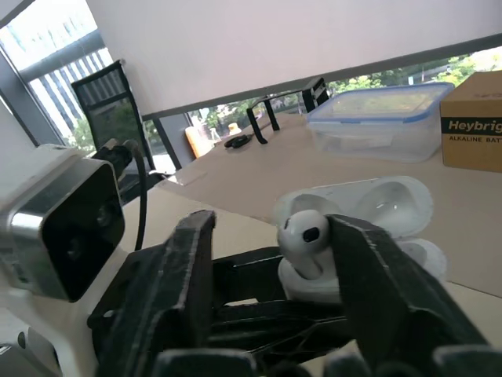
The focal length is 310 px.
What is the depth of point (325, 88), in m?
0.62
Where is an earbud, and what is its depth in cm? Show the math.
Location: (303, 235)
Edges: (278, 244), (329, 244)
Apparent size = 329 − 278 = 51 px
Physical size ≈ 1.5 cm
Depth = focal length × physical size ÷ apparent size = 310 × 1.5 ÷ 51 = 9.1 cm
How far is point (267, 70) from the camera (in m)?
0.91
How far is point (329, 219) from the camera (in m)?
0.10
